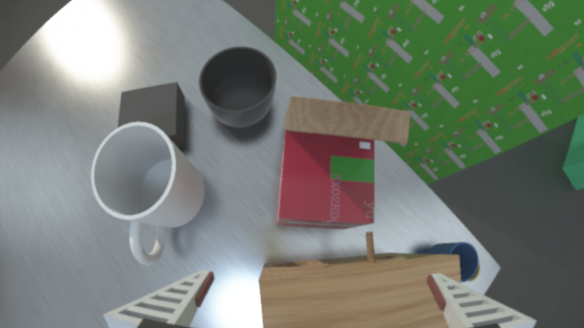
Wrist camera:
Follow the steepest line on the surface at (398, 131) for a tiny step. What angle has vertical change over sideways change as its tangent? ~22 deg
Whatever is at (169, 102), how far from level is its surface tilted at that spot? ~0 deg
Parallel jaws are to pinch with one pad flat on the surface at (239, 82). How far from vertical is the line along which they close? ~0 deg
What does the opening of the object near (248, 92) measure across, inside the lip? ~3.0 inches
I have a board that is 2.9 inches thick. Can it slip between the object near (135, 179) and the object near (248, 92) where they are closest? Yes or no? no
